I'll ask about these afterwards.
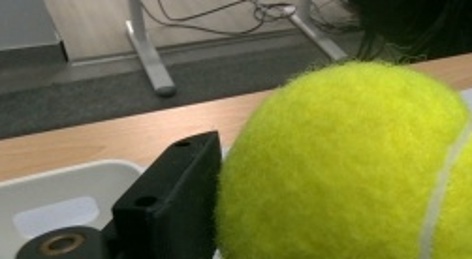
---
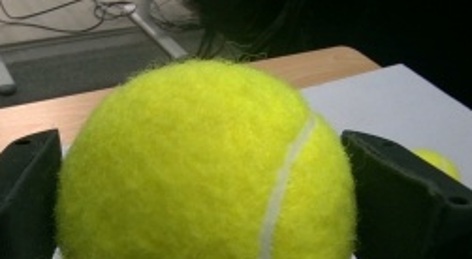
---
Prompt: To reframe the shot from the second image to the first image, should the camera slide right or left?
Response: left

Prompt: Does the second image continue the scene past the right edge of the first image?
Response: yes

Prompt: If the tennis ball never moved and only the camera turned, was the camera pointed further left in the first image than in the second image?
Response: yes

